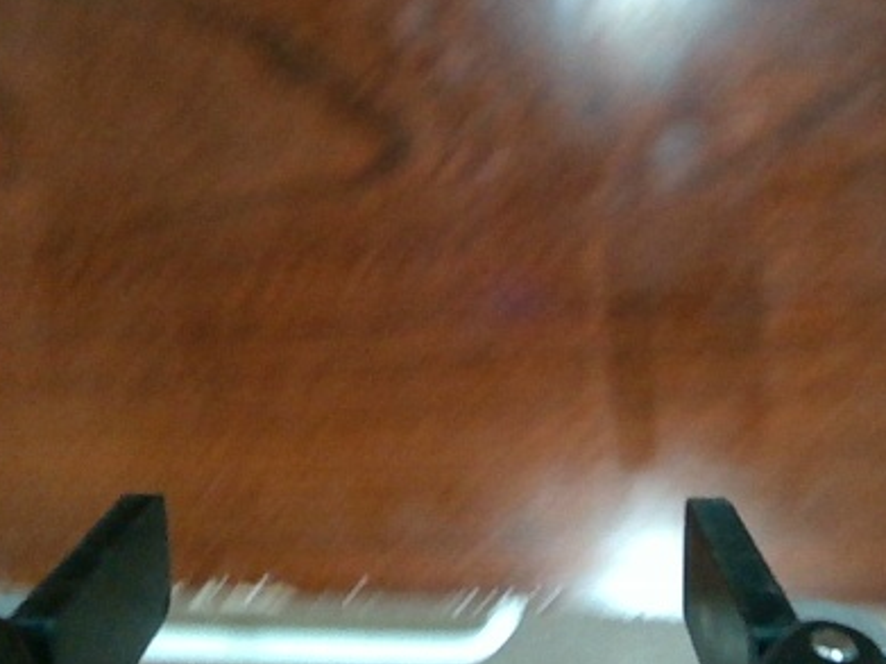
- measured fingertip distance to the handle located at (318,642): 121 mm
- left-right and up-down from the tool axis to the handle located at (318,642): left: 38 mm, down: 74 mm
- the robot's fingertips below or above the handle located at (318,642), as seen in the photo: above
